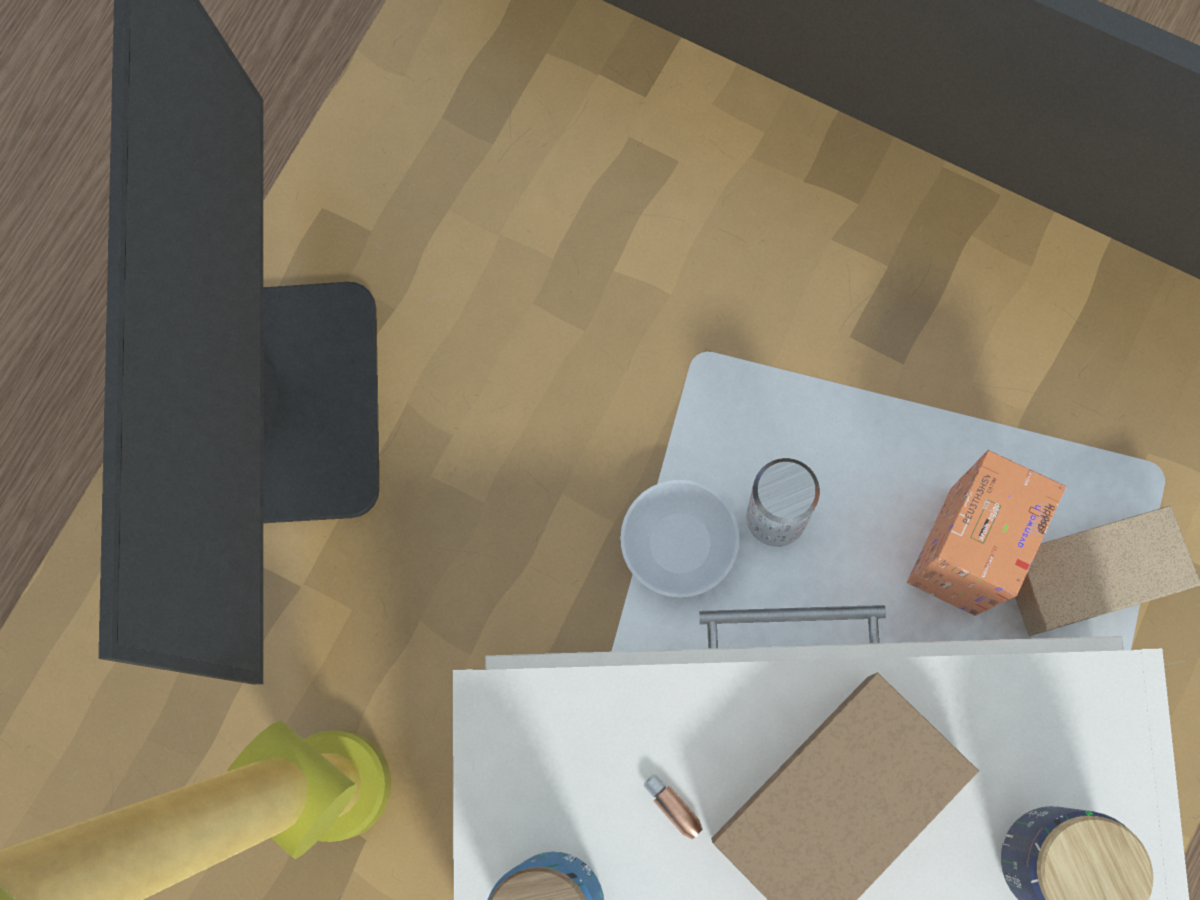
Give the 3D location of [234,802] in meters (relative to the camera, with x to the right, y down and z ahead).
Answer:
(-0.236, 0.228, 0.934)

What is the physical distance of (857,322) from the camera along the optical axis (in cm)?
130.1

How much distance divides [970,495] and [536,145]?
534 mm

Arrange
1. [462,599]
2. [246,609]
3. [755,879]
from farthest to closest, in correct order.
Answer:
1. [462,599]
2. [246,609]
3. [755,879]

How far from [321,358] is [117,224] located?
15.65 inches

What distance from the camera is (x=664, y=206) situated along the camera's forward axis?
133.5cm

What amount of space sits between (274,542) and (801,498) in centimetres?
47.8

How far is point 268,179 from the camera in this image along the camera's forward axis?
7.753 feet

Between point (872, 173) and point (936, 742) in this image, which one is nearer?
point (936, 742)

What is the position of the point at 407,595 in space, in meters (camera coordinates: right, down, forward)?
(-0.170, 0.128, 1.274)

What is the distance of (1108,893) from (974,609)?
329mm

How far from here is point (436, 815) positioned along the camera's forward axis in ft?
4.05

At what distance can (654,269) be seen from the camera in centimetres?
132.3

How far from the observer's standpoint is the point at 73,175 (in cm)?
238.6

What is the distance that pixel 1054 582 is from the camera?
1177 millimetres

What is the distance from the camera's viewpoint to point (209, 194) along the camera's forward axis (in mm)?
1113

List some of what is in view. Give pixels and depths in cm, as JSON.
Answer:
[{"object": "box", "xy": [986, 534], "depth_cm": 109.3}, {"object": "bowl", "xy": [680, 538], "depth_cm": 126.6}]

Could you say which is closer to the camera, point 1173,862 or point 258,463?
point 1173,862
